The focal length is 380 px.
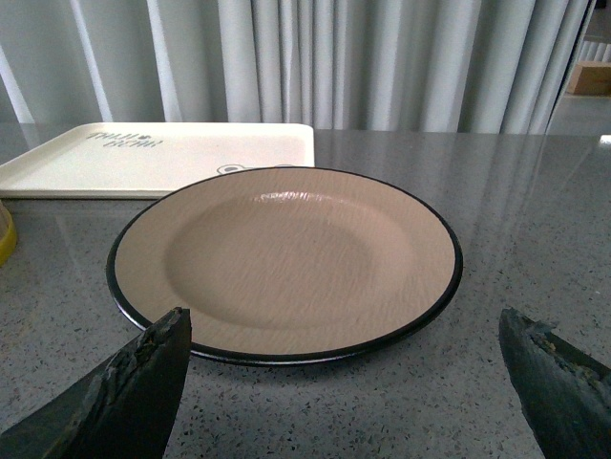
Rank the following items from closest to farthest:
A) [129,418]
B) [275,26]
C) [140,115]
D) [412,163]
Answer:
1. [129,418]
2. [412,163]
3. [275,26]
4. [140,115]

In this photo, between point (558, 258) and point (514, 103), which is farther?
point (514, 103)

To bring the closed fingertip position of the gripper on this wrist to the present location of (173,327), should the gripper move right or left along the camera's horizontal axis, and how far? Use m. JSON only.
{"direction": "left", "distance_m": 0.040}

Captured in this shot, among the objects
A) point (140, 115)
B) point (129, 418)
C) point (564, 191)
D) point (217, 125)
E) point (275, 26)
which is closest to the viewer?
point (129, 418)

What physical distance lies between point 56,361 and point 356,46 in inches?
22.33

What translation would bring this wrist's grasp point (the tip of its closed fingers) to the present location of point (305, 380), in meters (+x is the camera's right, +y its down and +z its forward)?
(-0.008, 0.057, 0.108)

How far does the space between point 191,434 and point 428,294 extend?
5.46 inches

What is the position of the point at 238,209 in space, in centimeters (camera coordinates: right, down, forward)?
(-5.7, -2.0, 32.0)

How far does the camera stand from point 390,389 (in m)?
0.20

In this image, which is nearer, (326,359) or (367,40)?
(326,359)

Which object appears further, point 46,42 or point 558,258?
point 46,42

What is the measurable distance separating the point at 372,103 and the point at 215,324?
54.8cm

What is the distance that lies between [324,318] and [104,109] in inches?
24.30

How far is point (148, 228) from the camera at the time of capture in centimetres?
26.6

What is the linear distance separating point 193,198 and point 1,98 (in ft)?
2.01

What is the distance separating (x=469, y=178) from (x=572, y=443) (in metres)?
0.44

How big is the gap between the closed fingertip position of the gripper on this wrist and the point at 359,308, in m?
0.14

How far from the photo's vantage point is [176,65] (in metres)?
0.60

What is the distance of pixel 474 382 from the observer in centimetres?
20.8

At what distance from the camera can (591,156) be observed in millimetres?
546

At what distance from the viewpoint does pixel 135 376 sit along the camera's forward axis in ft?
0.24

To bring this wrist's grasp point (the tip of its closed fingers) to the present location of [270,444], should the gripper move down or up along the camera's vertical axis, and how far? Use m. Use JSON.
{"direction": "down", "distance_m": 0.076}

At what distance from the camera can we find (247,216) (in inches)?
12.65

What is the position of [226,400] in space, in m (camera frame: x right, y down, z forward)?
(-0.041, 0.086, 0.197)

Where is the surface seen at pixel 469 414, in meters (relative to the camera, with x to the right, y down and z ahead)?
(0.083, 0.091, 0.191)

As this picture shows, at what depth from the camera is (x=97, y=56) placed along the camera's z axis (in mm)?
607

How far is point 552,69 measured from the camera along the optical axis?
1.907ft
